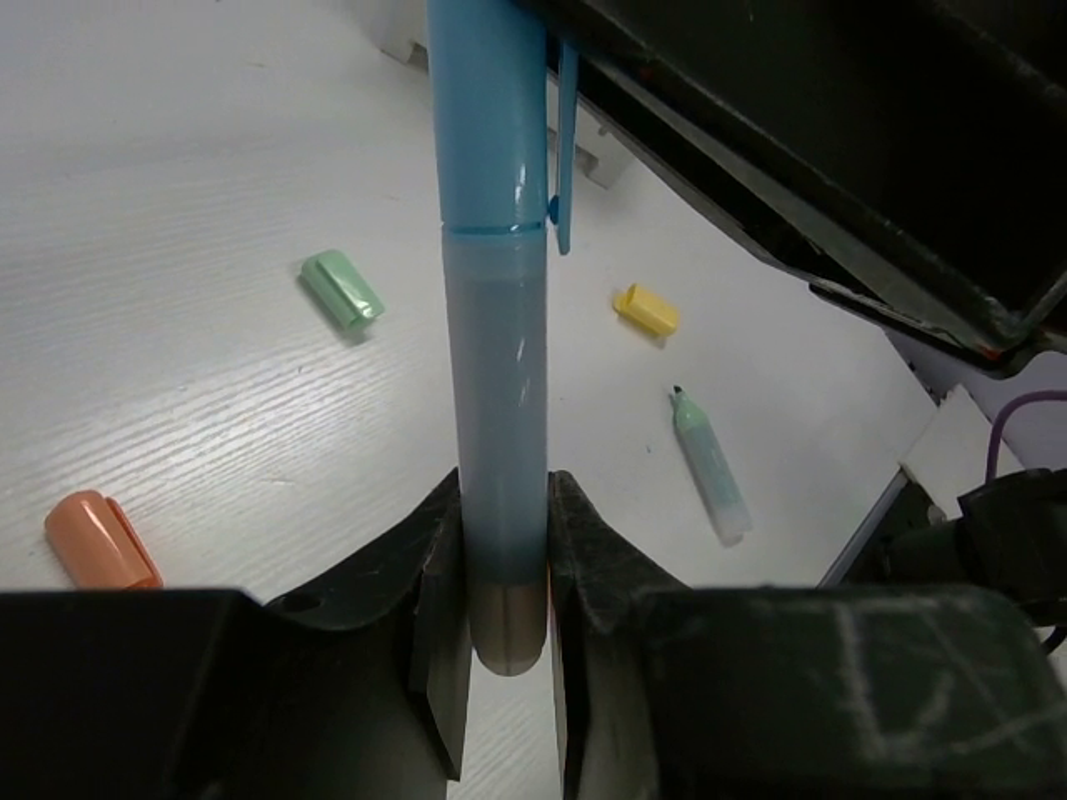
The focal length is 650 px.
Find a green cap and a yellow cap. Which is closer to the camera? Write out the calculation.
Green cap: pixel (342, 287), depth ≈ 31.9 cm
Yellow cap: pixel (646, 309), depth ≈ 43.4 cm
Comparison: 31.9 < 43.4
Closer: green cap
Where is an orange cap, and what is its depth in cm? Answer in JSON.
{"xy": [100, 537], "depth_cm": 22.4}
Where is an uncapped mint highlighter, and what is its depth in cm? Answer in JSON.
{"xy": [709, 470], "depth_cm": 41.1}
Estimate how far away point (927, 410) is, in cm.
62.0
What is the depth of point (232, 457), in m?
0.275
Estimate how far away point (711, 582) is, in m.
0.385
